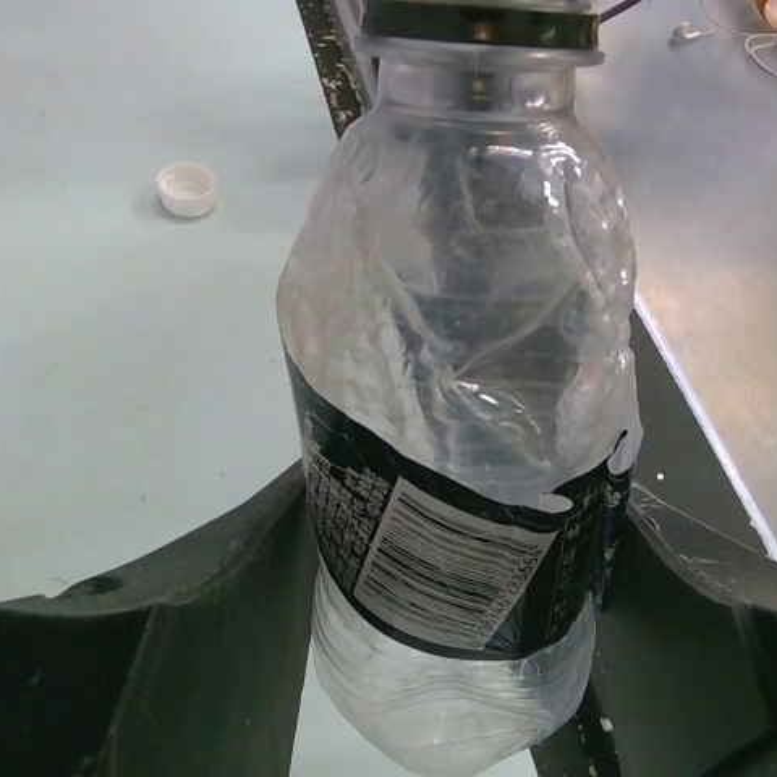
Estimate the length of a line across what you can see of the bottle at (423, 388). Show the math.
Real span ≈ 5.0 cm
Edge pixels: (294, 392), (634, 382)
Apparent span = √((634 − 294)² + (392 − 382)²) = 340 px
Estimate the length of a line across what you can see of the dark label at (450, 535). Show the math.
Real span ≈ 5.1 cm
Edge pixels: (306, 487), (590, 582)
Apparent span = √((590 − 306)² + (582 − 487)²) = 299 px
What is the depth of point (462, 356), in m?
0.083
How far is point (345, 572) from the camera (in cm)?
10.4
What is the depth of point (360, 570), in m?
0.101
